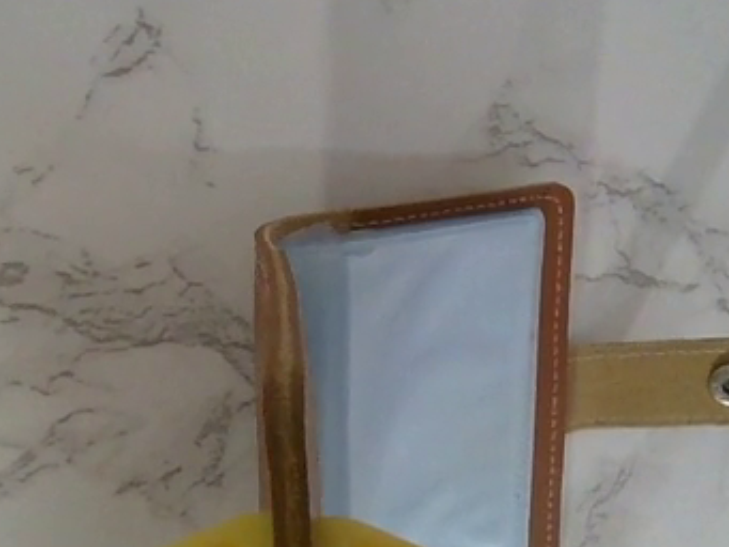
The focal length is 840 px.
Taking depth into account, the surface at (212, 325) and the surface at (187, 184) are 27 millimeters apart.
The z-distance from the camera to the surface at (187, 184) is 151 millimeters.
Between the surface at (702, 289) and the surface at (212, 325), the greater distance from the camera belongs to the surface at (702, 289).
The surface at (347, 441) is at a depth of 151 millimeters.
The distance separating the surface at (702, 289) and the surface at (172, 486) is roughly 157 millimeters.
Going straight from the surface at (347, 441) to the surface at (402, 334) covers 23 millimeters.
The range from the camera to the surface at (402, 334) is 158 millimeters.
